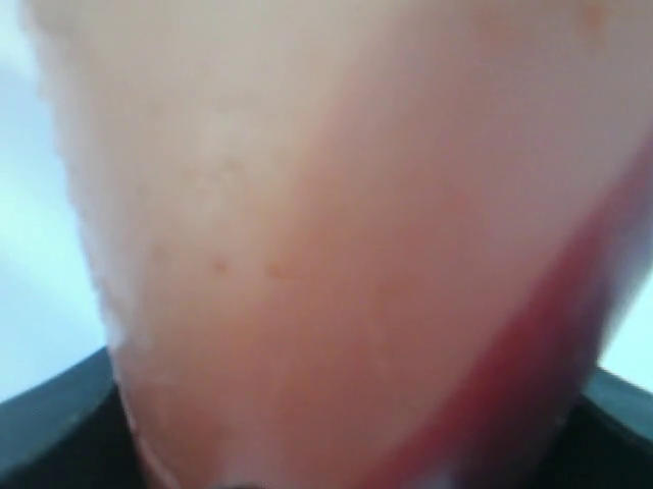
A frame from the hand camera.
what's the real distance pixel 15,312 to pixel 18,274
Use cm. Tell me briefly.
About 3.1 centimetres.
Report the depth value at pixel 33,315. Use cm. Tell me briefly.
41.2 centimetres from the camera.
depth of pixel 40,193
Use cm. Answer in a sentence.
It's 41.2 centimetres away.
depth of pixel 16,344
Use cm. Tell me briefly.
About 41.1 centimetres.
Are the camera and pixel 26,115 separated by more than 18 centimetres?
yep
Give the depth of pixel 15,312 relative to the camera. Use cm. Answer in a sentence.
It's roughly 41.1 centimetres from the lens.
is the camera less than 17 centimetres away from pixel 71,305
nope
